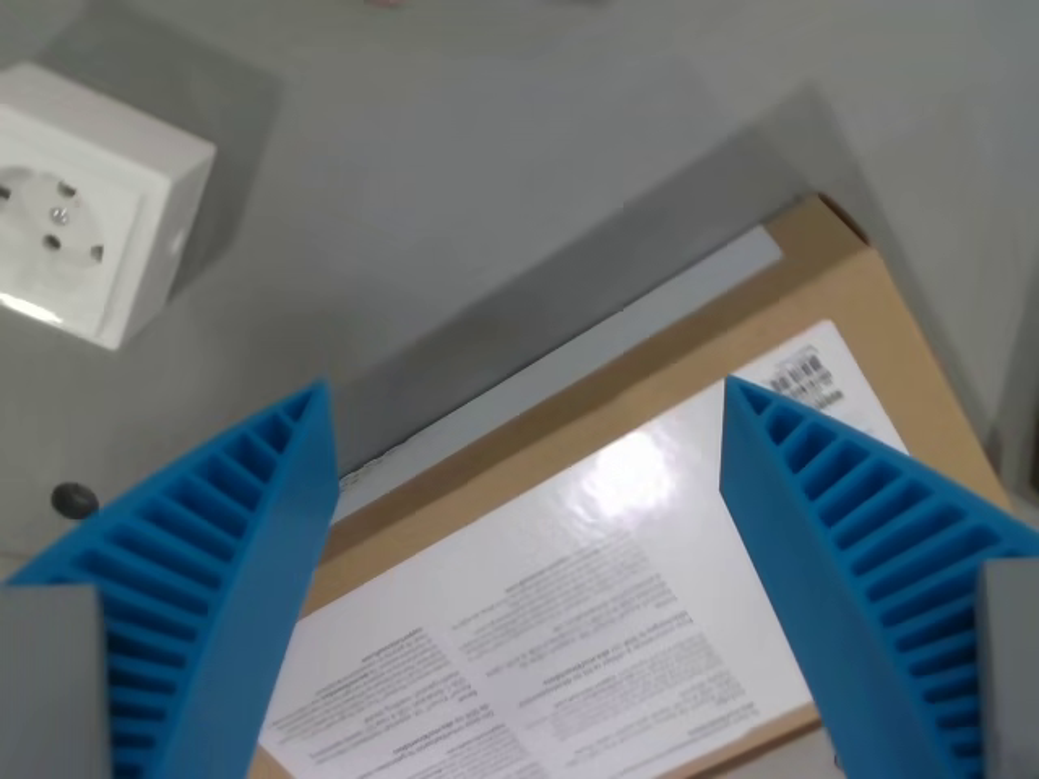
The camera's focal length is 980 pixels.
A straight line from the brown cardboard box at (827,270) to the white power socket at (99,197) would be 207 mm long.
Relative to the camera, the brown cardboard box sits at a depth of 282 mm.
